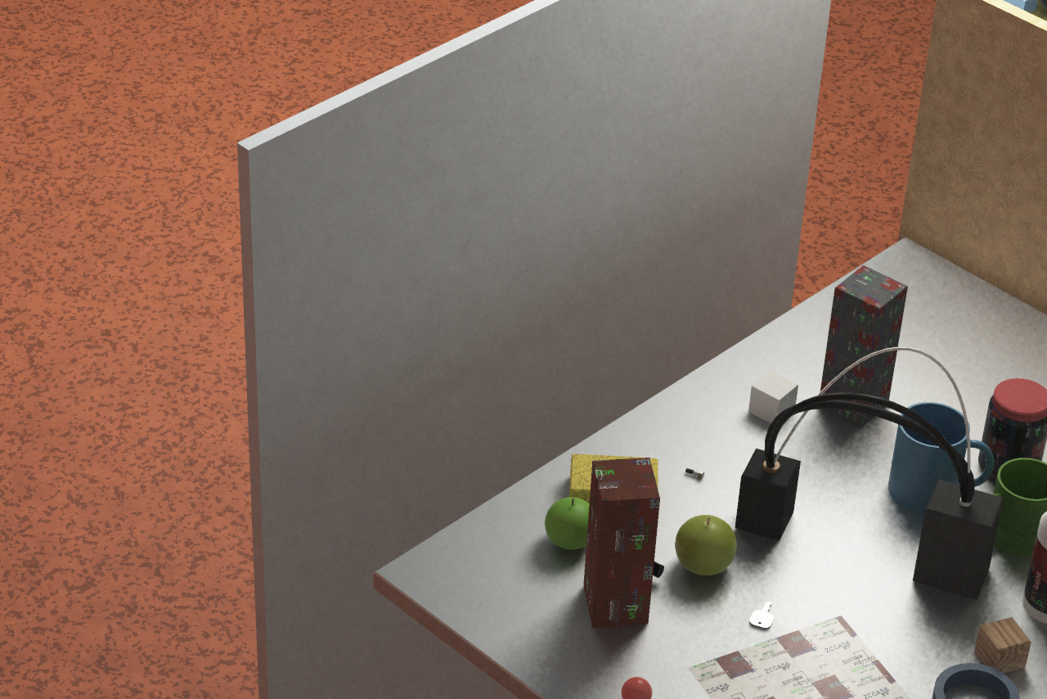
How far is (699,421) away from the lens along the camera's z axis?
327.0 cm

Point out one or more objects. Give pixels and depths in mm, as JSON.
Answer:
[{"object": "box", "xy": [861, 335], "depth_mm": 3191}, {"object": "block", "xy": [772, 396], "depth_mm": 3247}]

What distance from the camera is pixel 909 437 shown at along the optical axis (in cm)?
309.2

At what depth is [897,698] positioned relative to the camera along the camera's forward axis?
2.891 meters

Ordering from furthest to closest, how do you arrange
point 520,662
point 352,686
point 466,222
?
point 352,686 → point 466,222 → point 520,662

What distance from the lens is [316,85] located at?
5.232m

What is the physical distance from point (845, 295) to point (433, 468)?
0.609m

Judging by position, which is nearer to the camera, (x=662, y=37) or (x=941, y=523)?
(x=941, y=523)

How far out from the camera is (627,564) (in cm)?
290.6

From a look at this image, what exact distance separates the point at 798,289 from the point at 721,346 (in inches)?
38.53

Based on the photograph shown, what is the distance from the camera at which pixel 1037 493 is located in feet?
10.232

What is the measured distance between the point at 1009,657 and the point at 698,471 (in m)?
0.479

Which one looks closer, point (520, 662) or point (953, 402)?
point (520, 662)

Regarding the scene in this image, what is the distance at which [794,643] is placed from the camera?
2.955 m

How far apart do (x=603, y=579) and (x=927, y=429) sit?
412 mm

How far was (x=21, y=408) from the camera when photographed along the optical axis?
437.7cm

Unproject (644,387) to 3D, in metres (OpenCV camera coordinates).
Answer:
(0.178, 0.056, 3.680)

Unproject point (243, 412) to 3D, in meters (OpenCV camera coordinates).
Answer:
(-0.490, 0.109, 4.391)
